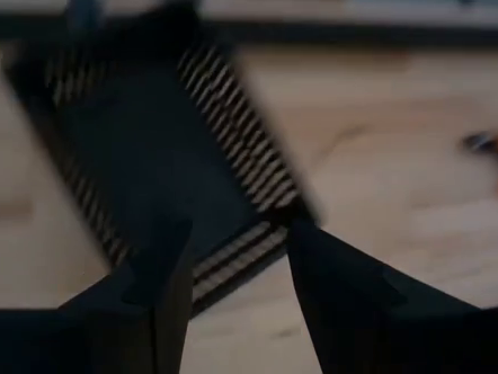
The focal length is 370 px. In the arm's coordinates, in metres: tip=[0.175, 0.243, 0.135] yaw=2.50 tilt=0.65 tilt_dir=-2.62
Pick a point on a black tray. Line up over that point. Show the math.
Black tray: pixel (159, 148)
Spot straight below the gripper: (170, 251)
Error right in the image ≈ -0.010 m
Error up in the image ≈ 0.067 m
Image right, in the arm's axes = (cos(yaw), sin(yaw)) = (cos(2.50), sin(2.50)) = (-0.801, 0.598)
Image up, in the arm's axes = (-sin(yaw), cos(yaw)) = (-0.598, -0.801)
Move = error right · image right + error up · image up = -0.010 · (-0.801, 0.598) + 0.067 · (-0.598, -0.801) = (-0.032, -0.060) m
New position = tip + move = (0.175, 0.243) + (-0.032, -0.060) = (0.143, 0.183) m
Length of the move = √((-0.032)² + (-0.060)²) = 0.068 m
Already lined up (within 0.02 m)? 0.068 ≥ 0.02, so no
